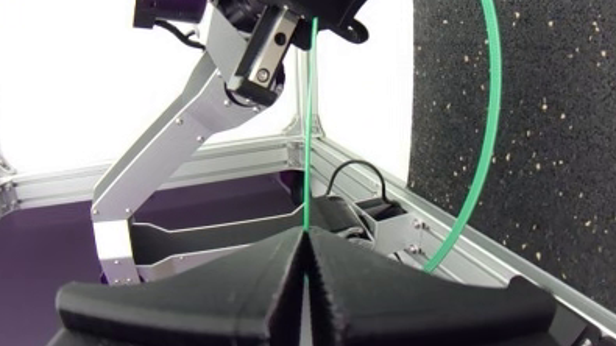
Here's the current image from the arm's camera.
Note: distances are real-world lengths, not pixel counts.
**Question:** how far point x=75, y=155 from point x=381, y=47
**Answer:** About 26.0 inches.

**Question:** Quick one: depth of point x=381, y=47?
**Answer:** About 20.2 inches.

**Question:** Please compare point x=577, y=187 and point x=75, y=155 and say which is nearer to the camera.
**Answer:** Point x=577, y=187.

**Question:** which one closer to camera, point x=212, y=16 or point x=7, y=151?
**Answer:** Point x=212, y=16.

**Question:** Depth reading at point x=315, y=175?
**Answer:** About 30.5 inches.

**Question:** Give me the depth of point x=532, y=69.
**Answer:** About 10.7 inches.

